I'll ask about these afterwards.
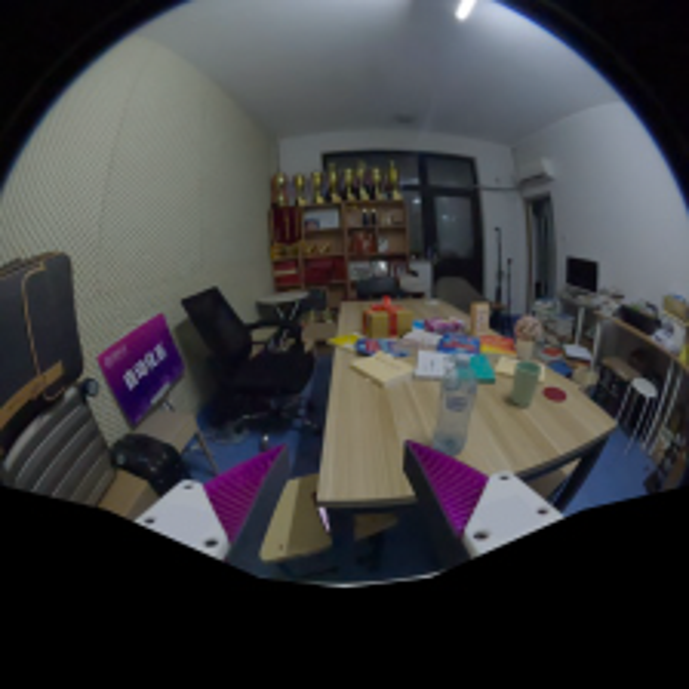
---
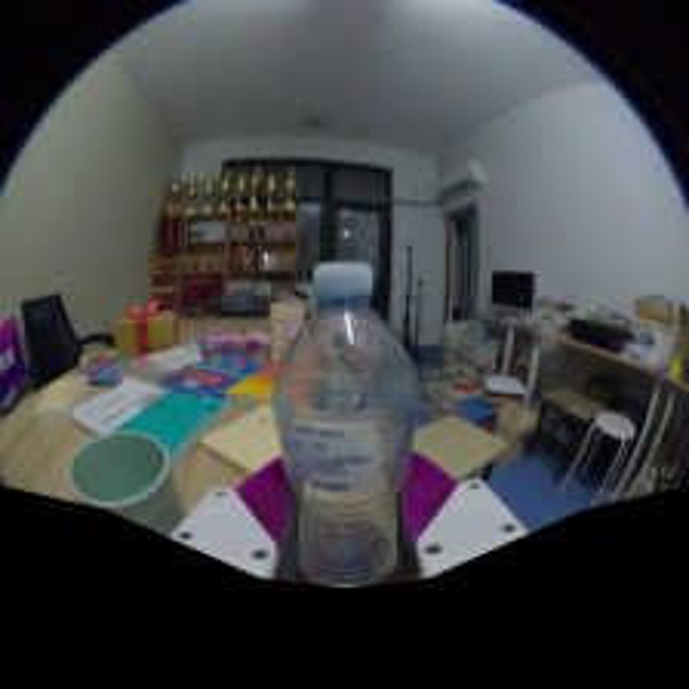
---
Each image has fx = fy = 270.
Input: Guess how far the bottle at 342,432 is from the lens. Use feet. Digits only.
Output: 0.3
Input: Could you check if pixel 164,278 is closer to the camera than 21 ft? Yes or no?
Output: yes
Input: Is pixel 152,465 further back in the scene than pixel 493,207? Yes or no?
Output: no
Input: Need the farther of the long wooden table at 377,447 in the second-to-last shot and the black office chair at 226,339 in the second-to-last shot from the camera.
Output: black office chair
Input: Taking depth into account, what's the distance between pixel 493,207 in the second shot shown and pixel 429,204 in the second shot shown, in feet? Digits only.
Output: 4.4
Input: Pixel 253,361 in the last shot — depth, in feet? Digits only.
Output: 2.1
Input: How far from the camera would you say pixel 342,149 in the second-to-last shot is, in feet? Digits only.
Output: 10.4
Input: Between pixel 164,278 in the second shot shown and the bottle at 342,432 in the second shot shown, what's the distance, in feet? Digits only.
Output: 11.7
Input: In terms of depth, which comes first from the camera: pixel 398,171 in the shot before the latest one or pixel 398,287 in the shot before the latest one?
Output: pixel 398,287 in the shot before the latest one
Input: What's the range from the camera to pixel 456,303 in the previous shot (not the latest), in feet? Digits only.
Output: 10.0
